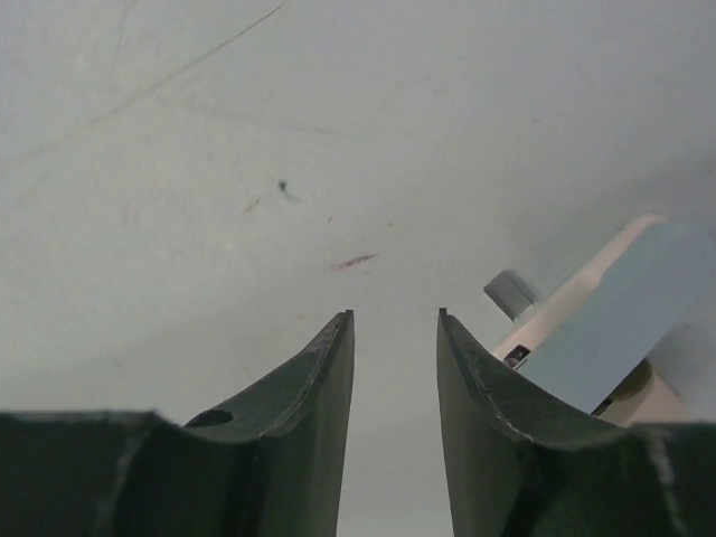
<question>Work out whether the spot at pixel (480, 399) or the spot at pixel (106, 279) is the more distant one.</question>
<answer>The spot at pixel (106, 279)</answer>
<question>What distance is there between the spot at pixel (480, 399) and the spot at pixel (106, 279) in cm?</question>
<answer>23.0cm</answer>
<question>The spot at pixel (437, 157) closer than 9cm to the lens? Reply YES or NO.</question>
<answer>NO</answer>
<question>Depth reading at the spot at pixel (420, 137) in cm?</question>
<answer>21.6cm</answer>
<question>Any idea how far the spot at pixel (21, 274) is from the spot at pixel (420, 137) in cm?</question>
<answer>21.5cm</answer>
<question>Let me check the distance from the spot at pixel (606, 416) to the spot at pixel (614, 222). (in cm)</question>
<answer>8.7cm</answer>
